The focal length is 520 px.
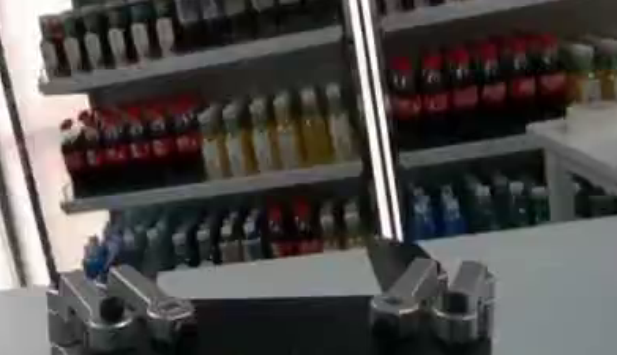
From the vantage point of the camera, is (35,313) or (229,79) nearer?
(35,313)

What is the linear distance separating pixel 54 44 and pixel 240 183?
69.2cm

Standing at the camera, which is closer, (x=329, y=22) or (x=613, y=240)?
(x=613, y=240)

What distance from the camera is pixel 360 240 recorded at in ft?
4.782

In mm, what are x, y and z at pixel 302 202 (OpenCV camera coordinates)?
(-23, 70, 1523)

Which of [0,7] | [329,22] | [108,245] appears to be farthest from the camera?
[0,7]

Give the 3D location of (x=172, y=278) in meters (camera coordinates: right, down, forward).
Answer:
(-0.178, 0.131, 0.675)

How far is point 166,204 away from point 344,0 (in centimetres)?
88.8

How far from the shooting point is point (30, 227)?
2.222m

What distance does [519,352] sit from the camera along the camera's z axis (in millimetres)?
441

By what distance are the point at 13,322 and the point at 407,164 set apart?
99.0 cm

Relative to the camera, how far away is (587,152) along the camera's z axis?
3.094 ft

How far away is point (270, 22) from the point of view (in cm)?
142.2

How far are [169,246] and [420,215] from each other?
714 millimetres

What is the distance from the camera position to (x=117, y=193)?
1.456 m

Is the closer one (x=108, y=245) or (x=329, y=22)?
(x=329, y=22)

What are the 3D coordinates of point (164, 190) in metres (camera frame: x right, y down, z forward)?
(-0.404, 0.035, 1.435)

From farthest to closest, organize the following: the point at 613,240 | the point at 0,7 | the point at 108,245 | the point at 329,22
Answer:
the point at 0,7 > the point at 108,245 > the point at 329,22 > the point at 613,240

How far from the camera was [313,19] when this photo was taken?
1.398m

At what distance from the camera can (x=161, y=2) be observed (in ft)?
4.634

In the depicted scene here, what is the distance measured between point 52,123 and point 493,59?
67.79 inches

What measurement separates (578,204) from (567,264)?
0.895m

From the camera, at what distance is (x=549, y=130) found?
1128 mm
